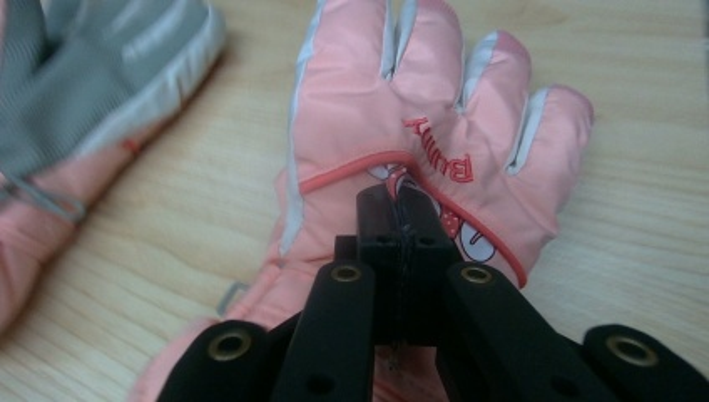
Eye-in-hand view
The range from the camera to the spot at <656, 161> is 6 in.
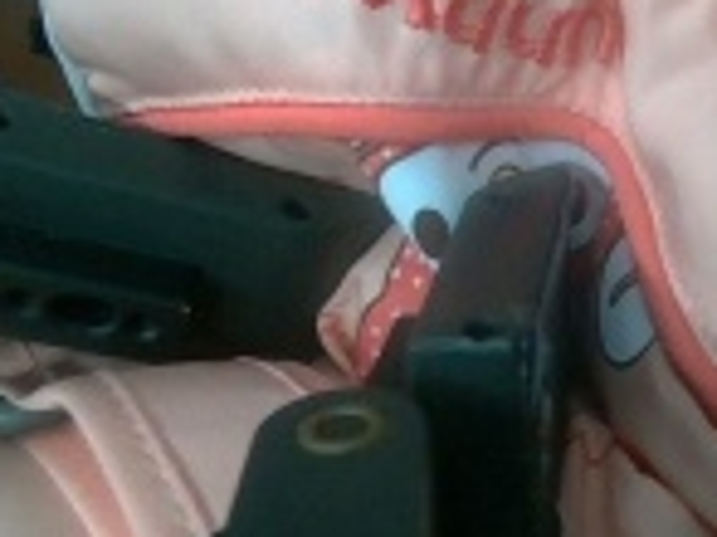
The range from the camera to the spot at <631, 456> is 4 in.
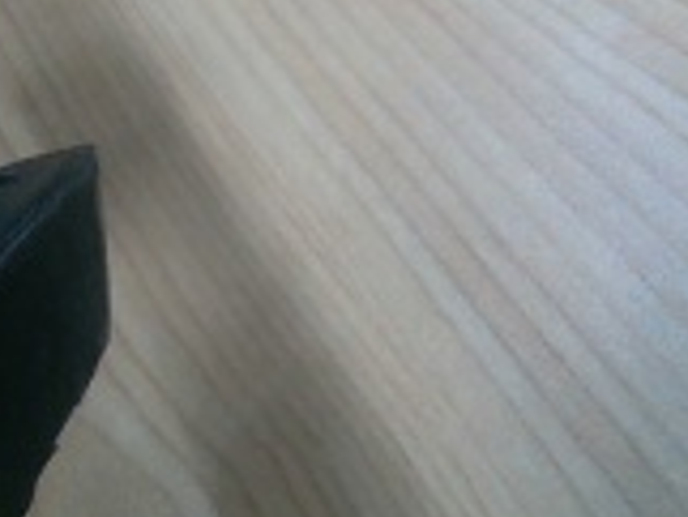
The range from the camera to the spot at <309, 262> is 5 in.
